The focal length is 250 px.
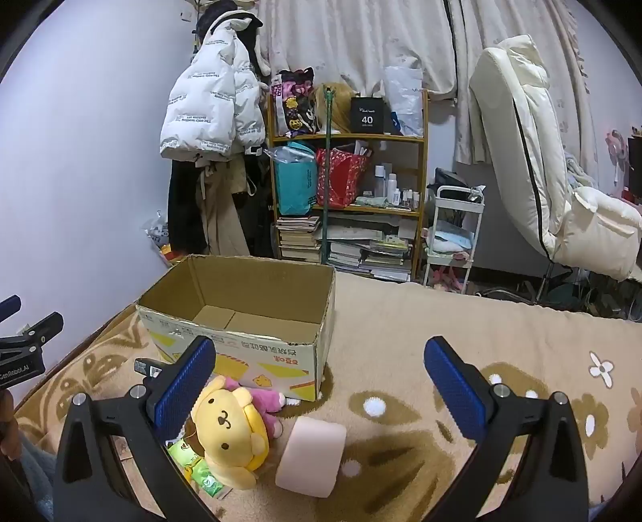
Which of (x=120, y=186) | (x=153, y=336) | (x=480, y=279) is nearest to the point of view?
(x=153, y=336)

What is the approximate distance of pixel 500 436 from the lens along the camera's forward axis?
0.133 feet

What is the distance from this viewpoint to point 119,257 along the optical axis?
927 mm

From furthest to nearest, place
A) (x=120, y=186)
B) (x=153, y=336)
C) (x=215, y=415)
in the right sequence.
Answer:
(x=120, y=186)
(x=153, y=336)
(x=215, y=415)

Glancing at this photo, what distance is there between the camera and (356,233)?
1.15m

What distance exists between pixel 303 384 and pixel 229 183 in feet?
3.50

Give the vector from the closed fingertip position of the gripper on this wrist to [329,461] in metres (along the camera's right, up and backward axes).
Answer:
(0.007, -0.136, -0.040)

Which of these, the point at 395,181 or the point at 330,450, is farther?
the point at 395,181

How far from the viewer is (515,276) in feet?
3.85

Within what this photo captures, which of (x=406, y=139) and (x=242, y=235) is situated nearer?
(x=406, y=139)

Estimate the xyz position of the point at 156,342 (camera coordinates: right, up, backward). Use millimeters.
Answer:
(-234, -109, -288)

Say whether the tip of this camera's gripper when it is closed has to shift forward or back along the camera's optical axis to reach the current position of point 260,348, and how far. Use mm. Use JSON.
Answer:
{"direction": "forward", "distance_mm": 101}

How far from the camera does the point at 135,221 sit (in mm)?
978

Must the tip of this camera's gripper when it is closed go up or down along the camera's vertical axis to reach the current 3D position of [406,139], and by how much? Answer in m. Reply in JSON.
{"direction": "up", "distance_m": 0.554}

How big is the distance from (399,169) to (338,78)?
56.8cm

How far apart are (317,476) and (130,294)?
131.5 centimetres

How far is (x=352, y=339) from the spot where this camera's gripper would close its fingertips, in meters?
0.26

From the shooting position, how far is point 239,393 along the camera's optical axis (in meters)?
0.21

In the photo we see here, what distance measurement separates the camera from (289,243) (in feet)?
3.96

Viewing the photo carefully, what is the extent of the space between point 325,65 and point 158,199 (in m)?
1.11

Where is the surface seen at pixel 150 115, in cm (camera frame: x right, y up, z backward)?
(-88.4, 79.1, -88.2)

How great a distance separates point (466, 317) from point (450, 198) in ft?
1.85

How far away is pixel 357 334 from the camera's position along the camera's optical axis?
38.2 cm

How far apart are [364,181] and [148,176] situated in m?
1.12

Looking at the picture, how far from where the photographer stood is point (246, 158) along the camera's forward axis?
3.699ft

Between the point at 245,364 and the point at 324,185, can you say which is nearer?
the point at 245,364

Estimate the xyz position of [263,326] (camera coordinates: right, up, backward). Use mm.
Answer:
(-92, -96, -388)
